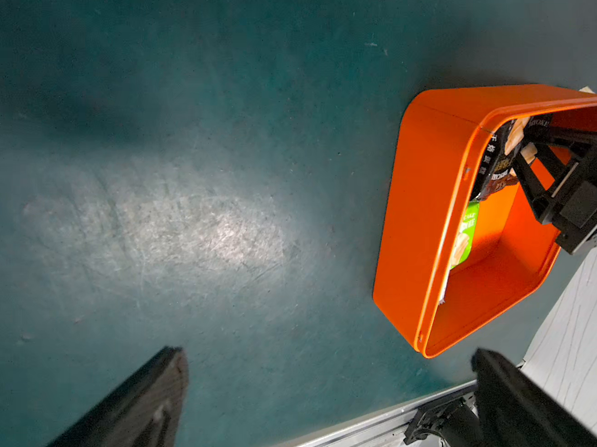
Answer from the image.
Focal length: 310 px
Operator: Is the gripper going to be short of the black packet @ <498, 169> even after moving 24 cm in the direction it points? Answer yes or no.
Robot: no
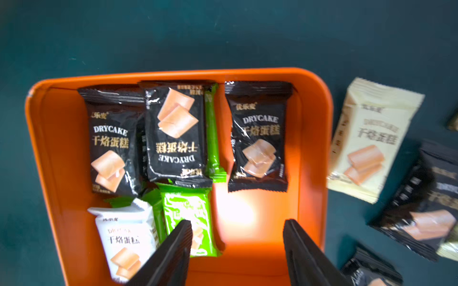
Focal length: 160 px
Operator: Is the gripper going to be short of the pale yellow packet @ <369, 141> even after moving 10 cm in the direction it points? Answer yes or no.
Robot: no
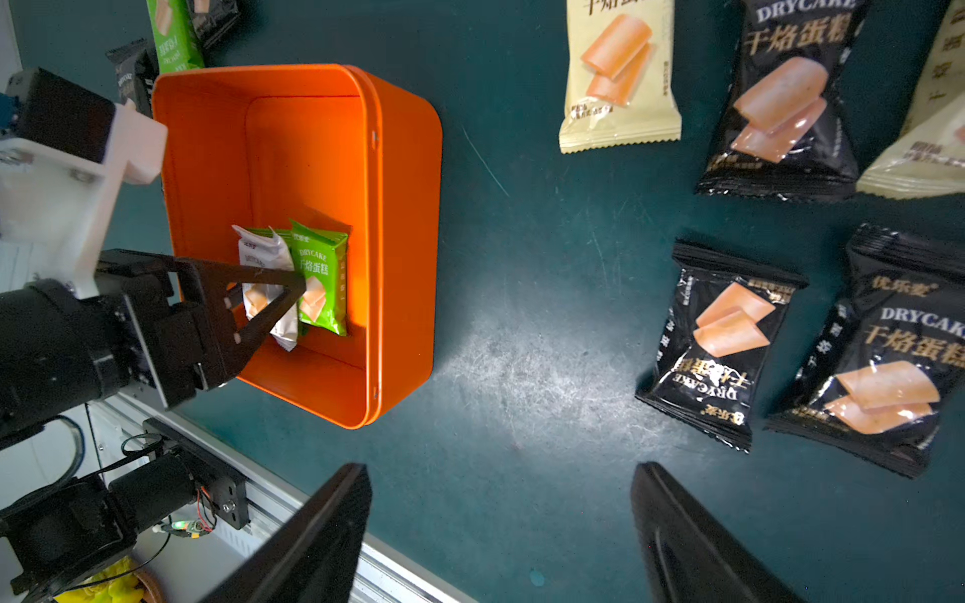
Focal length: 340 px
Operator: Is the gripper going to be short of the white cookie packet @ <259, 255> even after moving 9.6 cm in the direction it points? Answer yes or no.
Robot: yes
